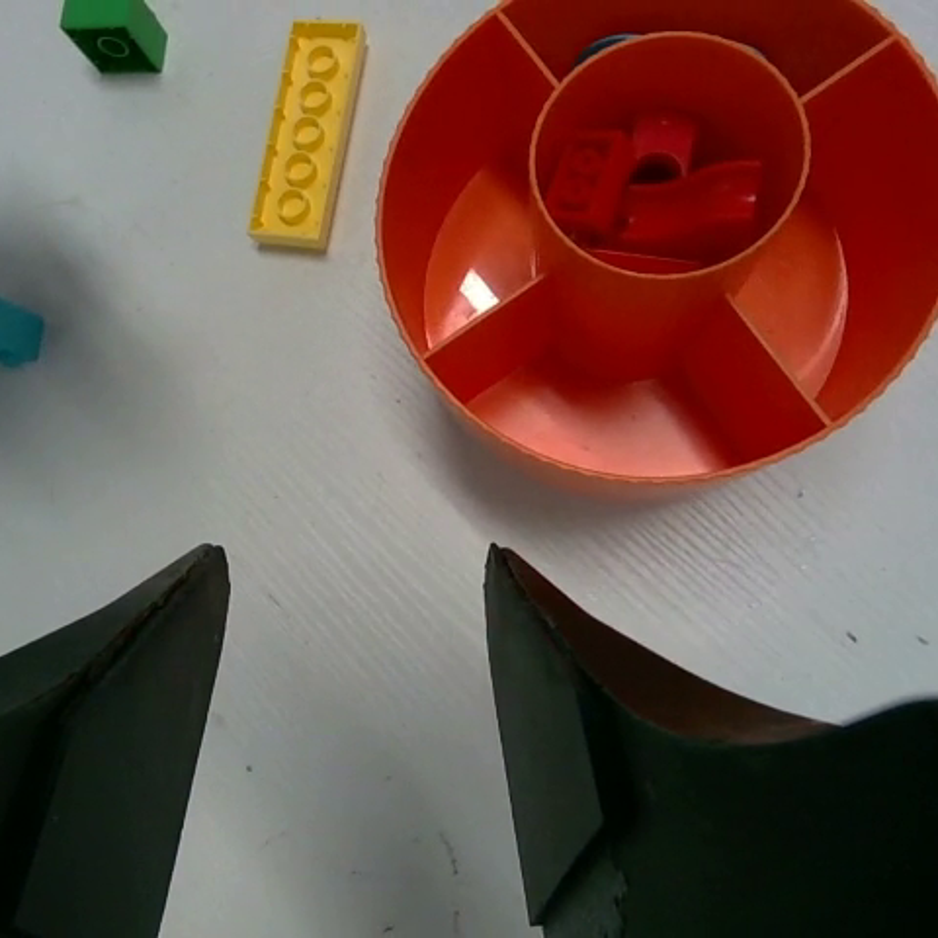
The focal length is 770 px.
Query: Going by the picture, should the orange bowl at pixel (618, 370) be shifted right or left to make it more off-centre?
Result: right
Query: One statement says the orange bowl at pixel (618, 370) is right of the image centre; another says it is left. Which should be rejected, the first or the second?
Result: the second
